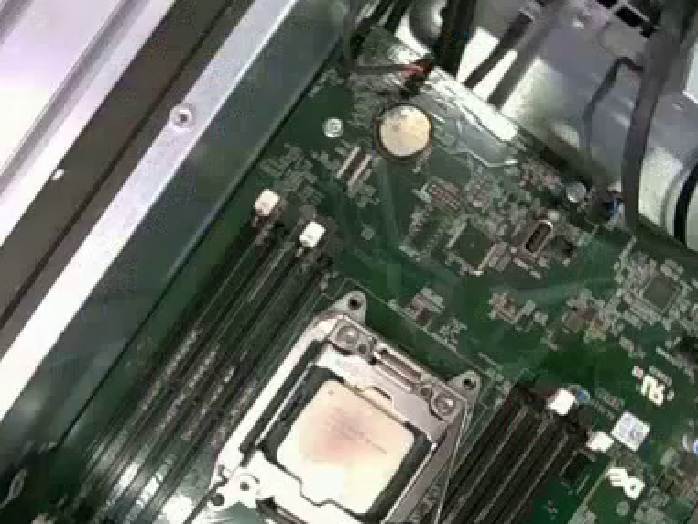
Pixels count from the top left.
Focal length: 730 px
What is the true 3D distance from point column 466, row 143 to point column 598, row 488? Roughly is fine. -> 15 cm
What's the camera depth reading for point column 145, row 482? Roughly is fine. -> 28 cm
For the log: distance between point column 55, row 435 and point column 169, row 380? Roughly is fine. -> 5 cm
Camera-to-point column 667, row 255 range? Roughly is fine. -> 30 cm
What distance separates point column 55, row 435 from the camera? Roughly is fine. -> 27 cm
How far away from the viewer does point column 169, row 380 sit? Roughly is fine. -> 28 cm
